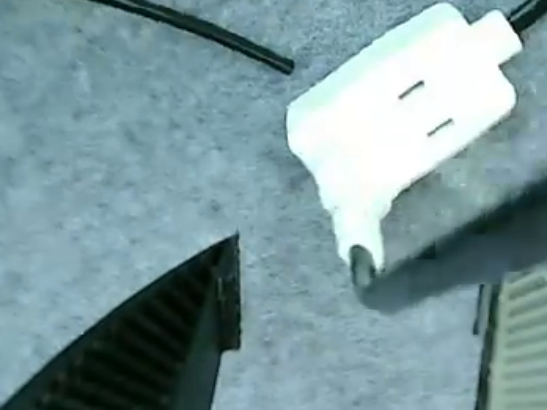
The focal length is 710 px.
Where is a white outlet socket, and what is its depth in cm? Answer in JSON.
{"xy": [401, 117], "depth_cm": 15.9}
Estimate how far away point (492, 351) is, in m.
0.098
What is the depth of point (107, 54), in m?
0.173
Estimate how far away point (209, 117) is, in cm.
18.3
